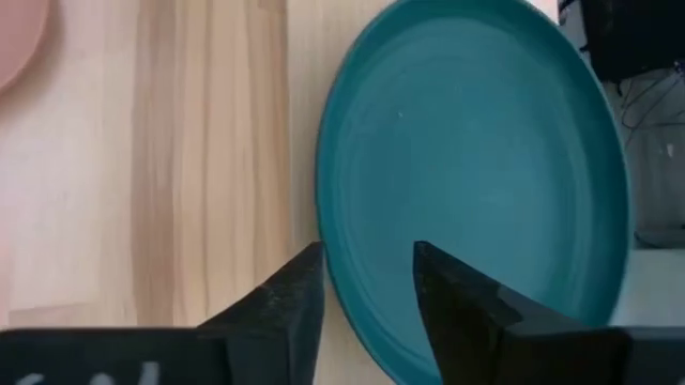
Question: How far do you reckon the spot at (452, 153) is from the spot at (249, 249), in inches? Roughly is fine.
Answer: 7

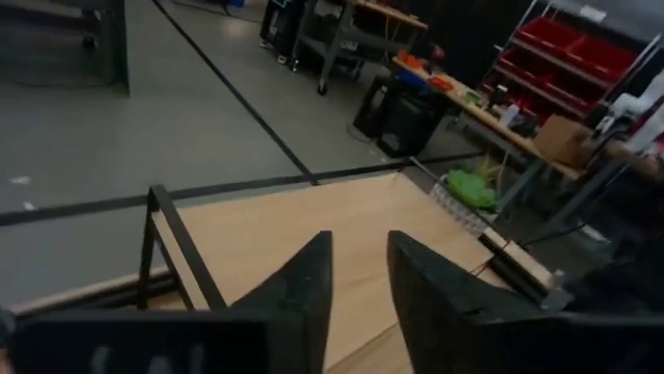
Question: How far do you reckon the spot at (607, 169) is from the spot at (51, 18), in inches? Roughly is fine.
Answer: 149

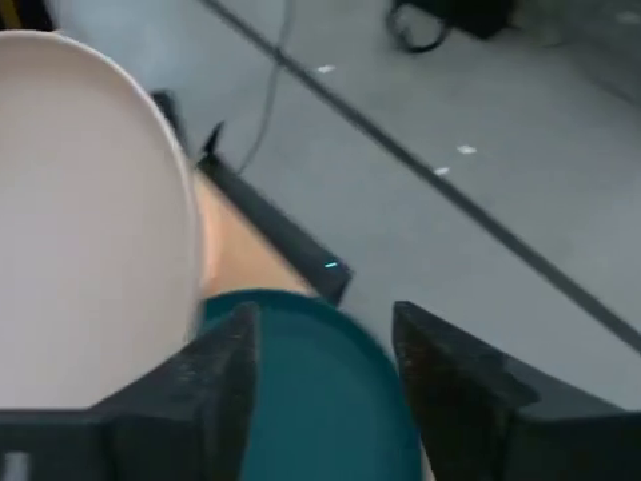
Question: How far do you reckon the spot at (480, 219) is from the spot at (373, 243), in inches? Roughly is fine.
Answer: 18

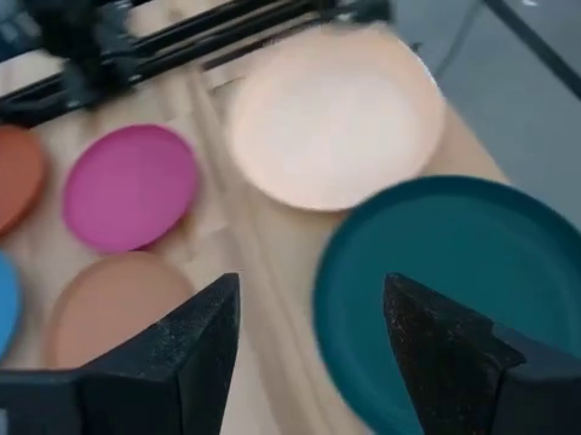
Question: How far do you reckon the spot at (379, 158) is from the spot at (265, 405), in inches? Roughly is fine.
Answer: 11

